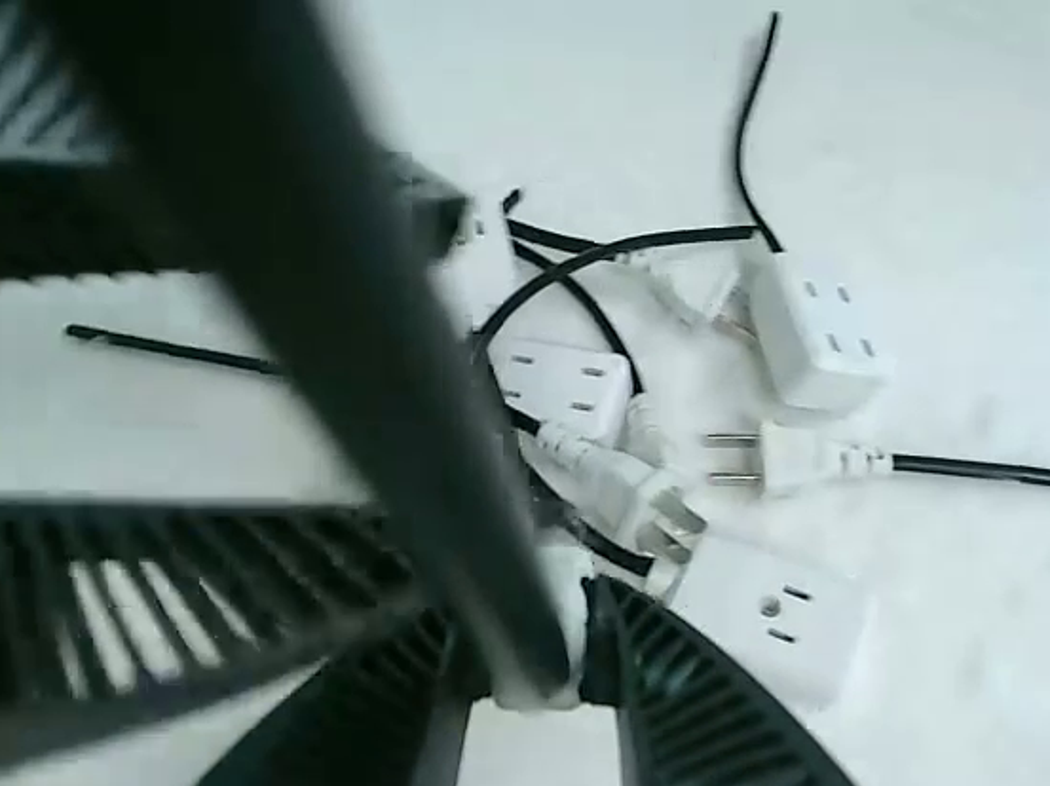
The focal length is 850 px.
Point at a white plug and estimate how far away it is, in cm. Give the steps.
Pixel: (788, 617)
Endpoints: (674, 586), (854, 654)
Size in pixels = sqrt((854 - 674)^2 + (654 - 586)^2) = 192 px
Real size: about 4.5 cm
Depth = focal length * real size / size in pixels = 850 * 4.5 / 192 = 19.9 cm
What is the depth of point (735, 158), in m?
0.300
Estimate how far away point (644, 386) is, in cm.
26.0
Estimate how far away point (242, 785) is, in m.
0.084
